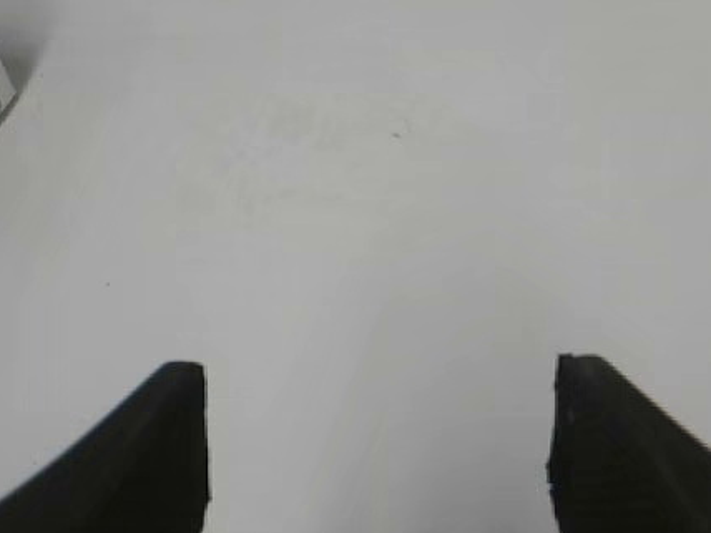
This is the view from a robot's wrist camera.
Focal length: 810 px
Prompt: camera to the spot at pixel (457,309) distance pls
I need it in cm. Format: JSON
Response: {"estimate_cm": 41.0}

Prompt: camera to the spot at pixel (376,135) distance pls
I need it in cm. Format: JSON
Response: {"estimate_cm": 48.3}

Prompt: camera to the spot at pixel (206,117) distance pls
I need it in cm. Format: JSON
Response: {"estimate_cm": 49.2}

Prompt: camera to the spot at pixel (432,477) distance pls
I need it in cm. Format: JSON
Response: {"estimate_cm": 35.9}

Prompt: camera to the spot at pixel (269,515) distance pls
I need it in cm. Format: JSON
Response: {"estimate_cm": 34.9}

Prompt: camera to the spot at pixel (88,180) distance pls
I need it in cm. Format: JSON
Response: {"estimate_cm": 46.2}

